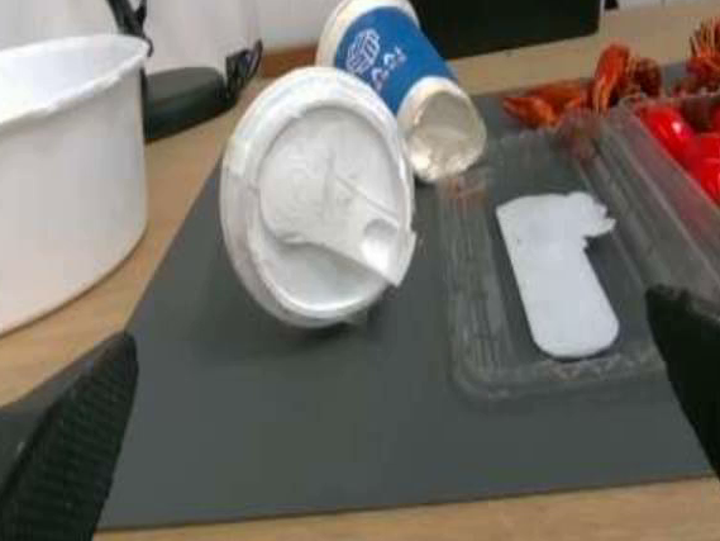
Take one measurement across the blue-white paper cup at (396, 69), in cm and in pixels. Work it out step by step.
Real size: about 13.4 cm
Edge pixels: (340, 4), (475, 160)
Size in the image = sqrt((475 - 340)^2 + (160 - 4)^2) = 206 px
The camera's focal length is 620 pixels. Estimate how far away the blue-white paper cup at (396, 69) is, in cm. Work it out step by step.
Depth = focal length * real size / size in the image = 620 * 13.4 / 206 = 40.3 cm
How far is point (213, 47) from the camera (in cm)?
79.8
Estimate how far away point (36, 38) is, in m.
0.808
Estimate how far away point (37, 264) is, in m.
0.343
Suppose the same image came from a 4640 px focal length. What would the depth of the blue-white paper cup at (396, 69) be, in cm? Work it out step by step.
Depth = focal length * real size / size in the image = 4640 * 13.4 / 206 = 301.8 cm
